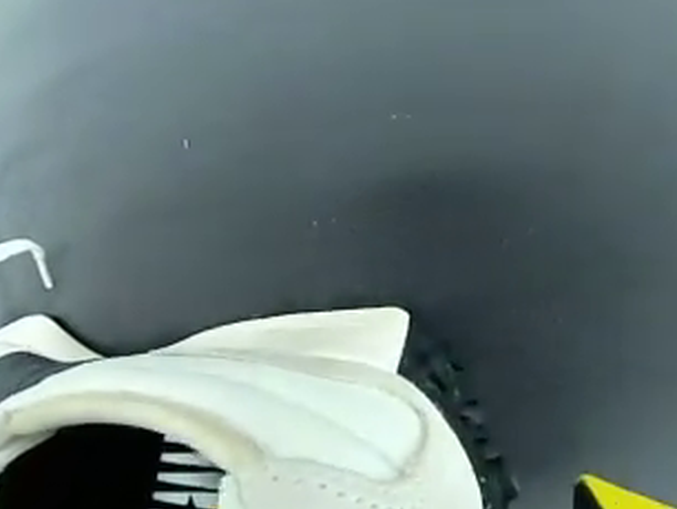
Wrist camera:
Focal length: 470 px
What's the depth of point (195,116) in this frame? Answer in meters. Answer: 0.17 m.
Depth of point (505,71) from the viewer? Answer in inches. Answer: 6 in.
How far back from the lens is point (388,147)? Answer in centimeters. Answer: 15 cm.
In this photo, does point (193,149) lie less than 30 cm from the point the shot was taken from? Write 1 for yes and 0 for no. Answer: 1
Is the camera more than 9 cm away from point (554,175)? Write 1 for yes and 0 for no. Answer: 1
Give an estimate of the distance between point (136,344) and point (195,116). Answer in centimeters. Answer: 9 cm.
